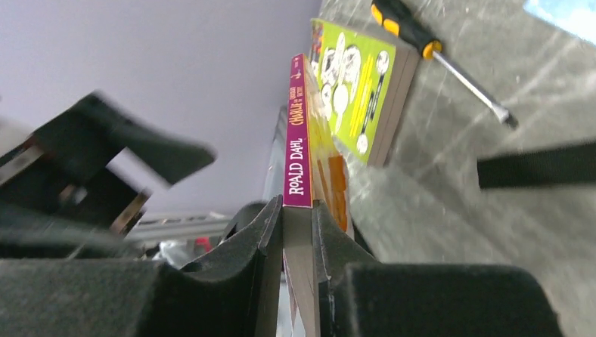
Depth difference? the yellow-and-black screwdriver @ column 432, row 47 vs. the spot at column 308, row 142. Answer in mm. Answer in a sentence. The offset in depth of the yellow-and-black screwdriver @ column 432, row 47 relative to the spot at column 308, row 142 is 115 mm.
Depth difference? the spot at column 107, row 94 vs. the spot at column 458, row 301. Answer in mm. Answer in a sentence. The offset in depth of the spot at column 107, row 94 relative to the spot at column 458, row 301 is 502 mm.
